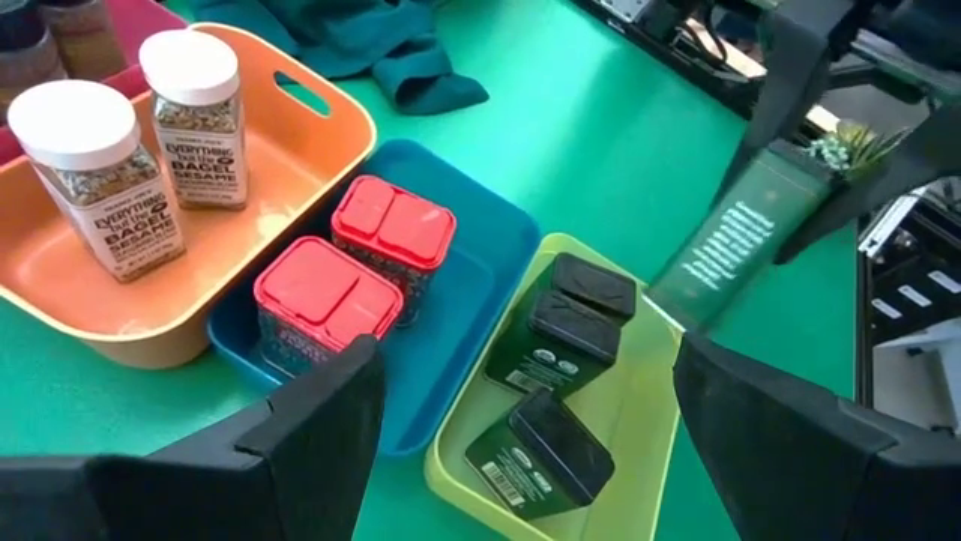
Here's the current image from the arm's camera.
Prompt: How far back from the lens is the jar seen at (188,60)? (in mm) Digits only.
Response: 254

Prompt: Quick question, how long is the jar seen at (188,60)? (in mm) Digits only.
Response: 111

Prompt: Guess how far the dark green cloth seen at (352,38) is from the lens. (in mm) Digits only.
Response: 440

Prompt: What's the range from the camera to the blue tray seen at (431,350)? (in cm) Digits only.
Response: 34.4

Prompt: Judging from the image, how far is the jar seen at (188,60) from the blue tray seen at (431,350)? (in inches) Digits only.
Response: 8.8

